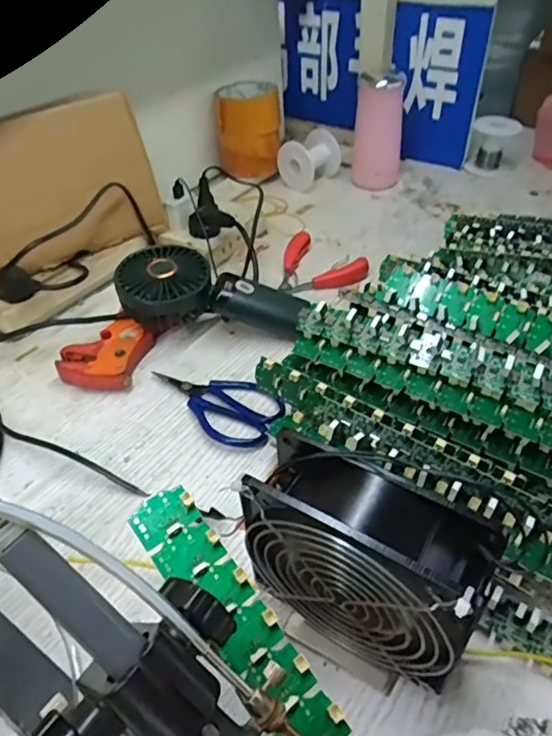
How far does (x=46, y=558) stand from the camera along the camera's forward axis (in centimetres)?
17.6

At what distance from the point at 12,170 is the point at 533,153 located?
0.699 meters

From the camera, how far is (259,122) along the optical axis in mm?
715

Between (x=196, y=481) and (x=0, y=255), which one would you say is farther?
(x=0, y=255)

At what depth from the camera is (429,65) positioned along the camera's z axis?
2.323 ft

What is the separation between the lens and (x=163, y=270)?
1.659 feet

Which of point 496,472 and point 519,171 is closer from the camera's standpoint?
point 496,472

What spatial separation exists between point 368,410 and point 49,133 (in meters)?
0.398

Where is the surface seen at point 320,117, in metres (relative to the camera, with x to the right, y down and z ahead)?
(0.069, -0.388, 0.846)

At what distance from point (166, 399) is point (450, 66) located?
564mm

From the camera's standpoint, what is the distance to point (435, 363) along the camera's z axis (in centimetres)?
37.4

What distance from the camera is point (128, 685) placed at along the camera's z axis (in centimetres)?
17.1

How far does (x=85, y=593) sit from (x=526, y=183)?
2.482 ft

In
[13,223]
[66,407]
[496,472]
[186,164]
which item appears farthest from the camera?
[186,164]

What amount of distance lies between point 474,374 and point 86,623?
28.3 cm

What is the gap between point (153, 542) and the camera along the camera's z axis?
26.1 cm

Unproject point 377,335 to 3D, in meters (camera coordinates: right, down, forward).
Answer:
(0.073, -0.023, 0.392)

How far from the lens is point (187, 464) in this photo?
0.430m

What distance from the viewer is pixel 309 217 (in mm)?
704

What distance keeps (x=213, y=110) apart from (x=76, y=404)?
447 millimetres

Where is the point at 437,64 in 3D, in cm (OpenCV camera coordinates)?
(21.0, -39.3, 70.3)

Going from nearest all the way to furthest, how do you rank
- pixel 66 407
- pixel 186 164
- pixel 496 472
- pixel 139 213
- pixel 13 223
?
pixel 496 472, pixel 66 407, pixel 13 223, pixel 139 213, pixel 186 164

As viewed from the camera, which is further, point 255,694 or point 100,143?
point 100,143
